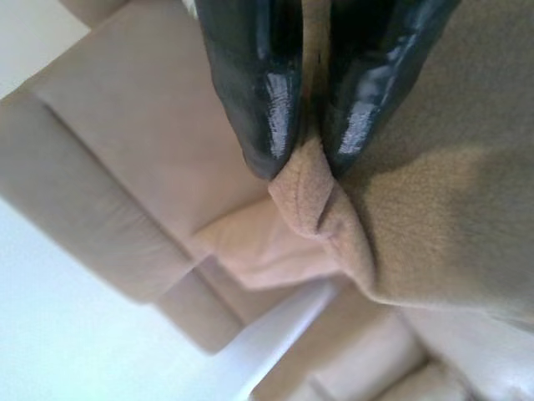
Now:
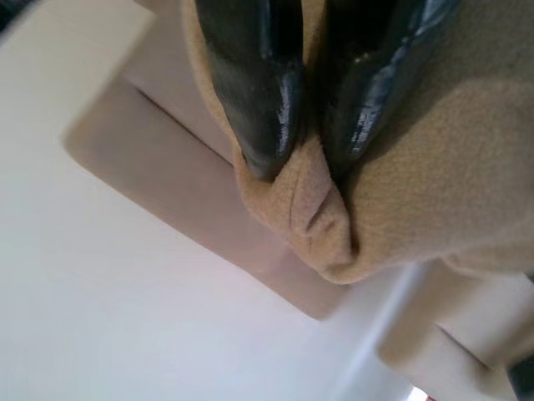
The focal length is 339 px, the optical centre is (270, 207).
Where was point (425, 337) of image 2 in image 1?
[301, 389]
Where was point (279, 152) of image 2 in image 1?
on the gripper
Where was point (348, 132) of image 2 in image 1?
on the gripper
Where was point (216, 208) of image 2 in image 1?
[108, 236]
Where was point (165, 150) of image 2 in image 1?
[65, 170]
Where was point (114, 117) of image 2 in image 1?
[15, 126]
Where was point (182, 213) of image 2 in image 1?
[70, 235]
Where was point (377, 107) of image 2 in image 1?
on the gripper
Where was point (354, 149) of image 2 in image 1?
on the gripper
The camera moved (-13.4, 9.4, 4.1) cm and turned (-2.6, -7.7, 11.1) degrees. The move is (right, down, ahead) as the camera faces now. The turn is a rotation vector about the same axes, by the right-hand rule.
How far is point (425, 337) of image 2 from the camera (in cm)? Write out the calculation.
Same point in image 1: (301, 389)
Lens distortion: small
With the camera's turn undone = (301, 389) rotated by (2.6, 7.7, -11.1) degrees = (380, 361)
Shift in x = 380 - 425 = -45 px
Pixels from centre = 380 - 270 = 110 px
Depth = (focal length · move right - pixels from centre · move ahead) / shift = (339 · (-13.4) - 110 · 4.1) / (-45) = (-4542.6 - 451) / (-45) = -4993.6 / (-45) = 111.0 cm
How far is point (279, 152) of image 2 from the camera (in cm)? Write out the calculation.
Same point in image 1: it moves with the camera, so can't triangulate
Depth by eye ≈ 7.5 cm
